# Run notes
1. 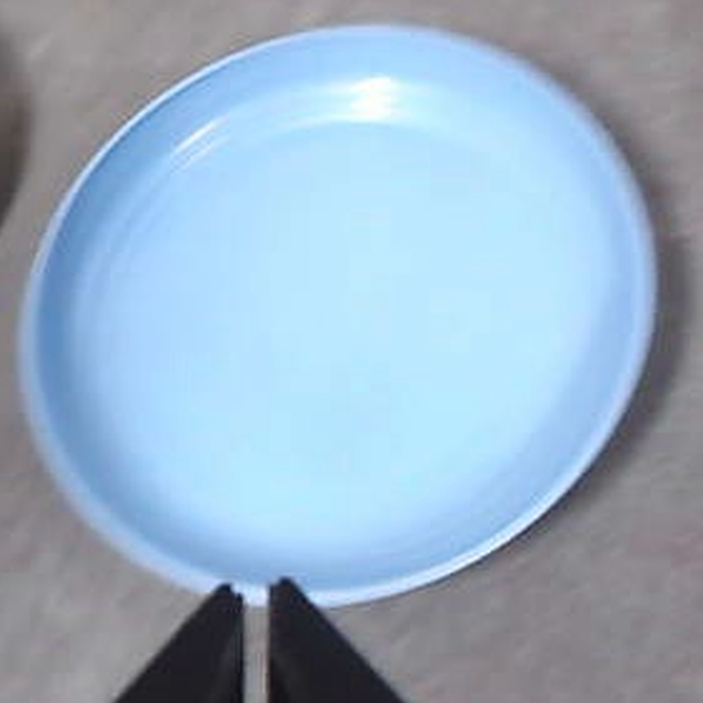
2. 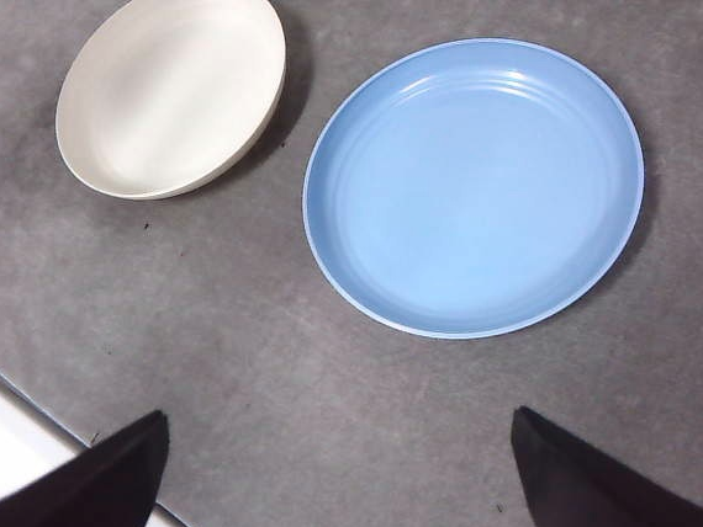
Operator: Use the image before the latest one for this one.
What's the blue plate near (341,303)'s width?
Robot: Approximately 199mm.
